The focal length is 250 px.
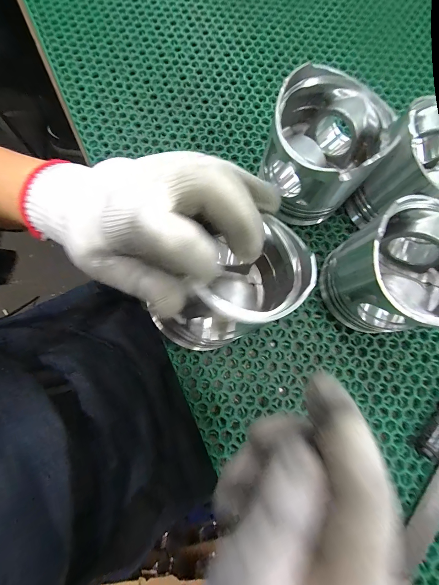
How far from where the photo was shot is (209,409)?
0.225 m

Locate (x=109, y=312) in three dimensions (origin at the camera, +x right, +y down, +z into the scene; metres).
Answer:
(-0.169, 0.031, 0.388)

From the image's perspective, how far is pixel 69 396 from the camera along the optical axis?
0.854 ft

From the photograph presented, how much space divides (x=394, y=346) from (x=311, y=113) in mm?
233

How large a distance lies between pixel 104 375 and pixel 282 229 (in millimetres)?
277

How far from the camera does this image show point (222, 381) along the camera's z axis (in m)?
0.232

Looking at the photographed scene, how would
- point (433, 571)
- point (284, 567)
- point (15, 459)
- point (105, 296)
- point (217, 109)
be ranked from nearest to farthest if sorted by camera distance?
point (284, 567) → point (15, 459) → point (433, 571) → point (217, 109) → point (105, 296)

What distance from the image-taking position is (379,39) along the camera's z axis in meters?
0.398

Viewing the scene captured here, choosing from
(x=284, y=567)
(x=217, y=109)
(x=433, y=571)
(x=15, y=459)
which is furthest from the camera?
(x=217, y=109)

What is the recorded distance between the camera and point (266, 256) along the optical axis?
0.669 ft

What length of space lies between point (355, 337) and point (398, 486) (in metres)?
0.126

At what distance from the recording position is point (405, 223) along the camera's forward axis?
19.4 centimetres

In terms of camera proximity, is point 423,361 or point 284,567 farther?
point 423,361

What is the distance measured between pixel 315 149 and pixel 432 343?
211mm

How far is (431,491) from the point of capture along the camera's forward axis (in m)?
0.211

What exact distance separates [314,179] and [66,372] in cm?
31.5

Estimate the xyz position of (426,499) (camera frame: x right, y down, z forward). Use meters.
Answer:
(0.173, 0.173, 0.210)

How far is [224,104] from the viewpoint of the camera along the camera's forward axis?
0.294 metres

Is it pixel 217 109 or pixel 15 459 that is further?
pixel 217 109

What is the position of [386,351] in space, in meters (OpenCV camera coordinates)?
(0.159, 0.057, 0.240)

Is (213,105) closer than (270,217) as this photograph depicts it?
No

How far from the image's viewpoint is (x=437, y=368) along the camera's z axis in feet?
0.778

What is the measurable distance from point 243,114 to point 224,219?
24.0cm
